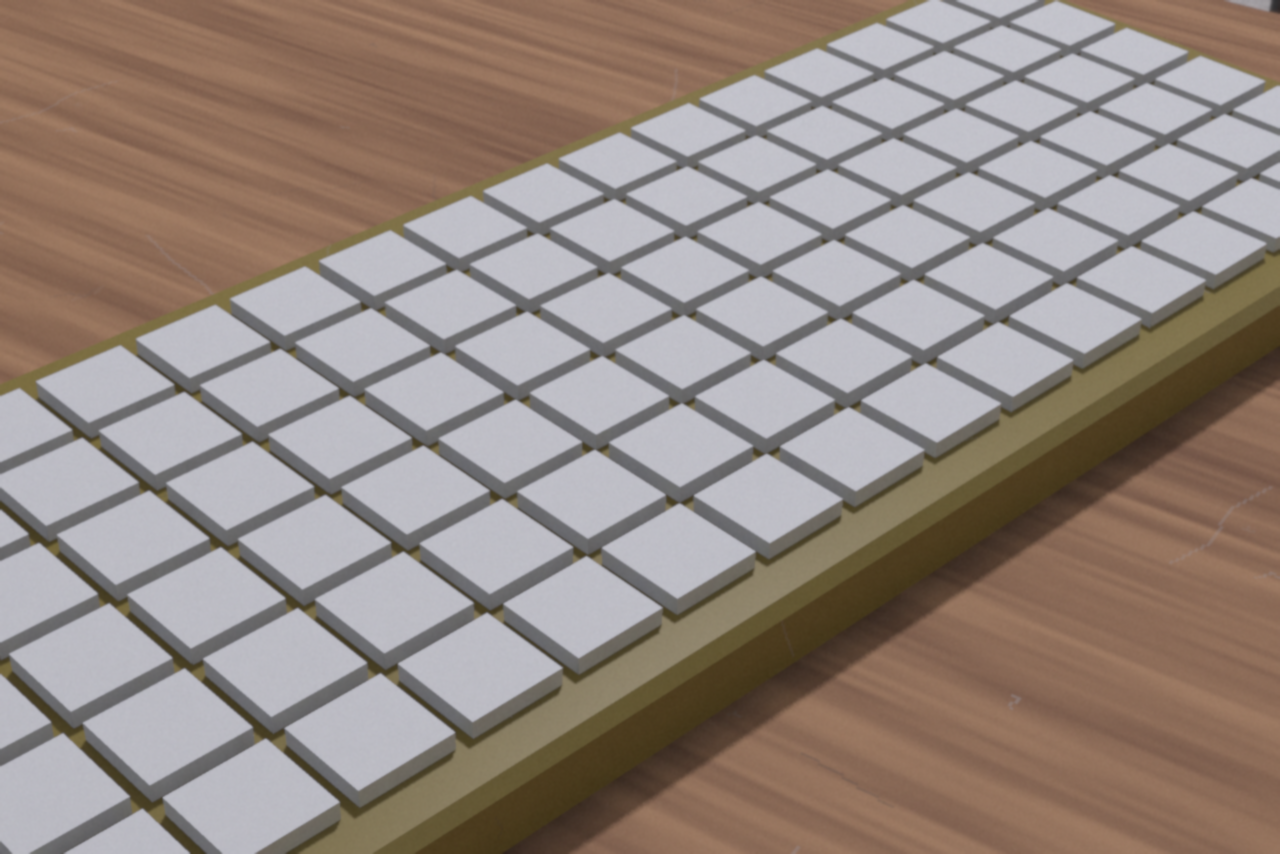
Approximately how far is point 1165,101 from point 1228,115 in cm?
1.4

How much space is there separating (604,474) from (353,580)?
0.146ft

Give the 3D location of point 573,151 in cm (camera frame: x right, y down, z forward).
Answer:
(-1.3, -5.4, 43.2)

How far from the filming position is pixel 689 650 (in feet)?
1.014

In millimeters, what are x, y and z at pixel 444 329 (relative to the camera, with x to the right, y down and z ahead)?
(-33, -17, 372)

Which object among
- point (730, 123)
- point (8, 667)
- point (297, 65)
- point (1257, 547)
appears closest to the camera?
point (8, 667)

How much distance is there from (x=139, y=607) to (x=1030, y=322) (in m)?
0.158

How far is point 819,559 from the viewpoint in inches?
12.84

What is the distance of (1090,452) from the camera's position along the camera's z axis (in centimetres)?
36.3

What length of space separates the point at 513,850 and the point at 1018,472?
4.17 inches

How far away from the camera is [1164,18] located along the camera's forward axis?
1.702ft

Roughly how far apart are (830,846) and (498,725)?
0.157 ft

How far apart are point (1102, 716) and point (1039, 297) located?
0.094 metres

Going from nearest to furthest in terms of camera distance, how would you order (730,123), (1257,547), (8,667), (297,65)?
1. (8,667)
2. (1257,547)
3. (730,123)
4. (297,65)

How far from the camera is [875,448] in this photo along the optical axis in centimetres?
34.5

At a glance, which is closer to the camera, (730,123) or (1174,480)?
(1174,480)

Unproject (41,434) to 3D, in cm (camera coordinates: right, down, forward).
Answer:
(-9.4, 0.1, 34.6)

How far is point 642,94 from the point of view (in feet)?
1.587

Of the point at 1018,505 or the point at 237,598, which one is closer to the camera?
the point at 237,598

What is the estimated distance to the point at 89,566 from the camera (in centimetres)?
32.0

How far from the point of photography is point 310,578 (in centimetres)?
31.7

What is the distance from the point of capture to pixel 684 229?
0.403 meters

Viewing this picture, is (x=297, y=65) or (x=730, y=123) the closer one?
(x=730, y=123)
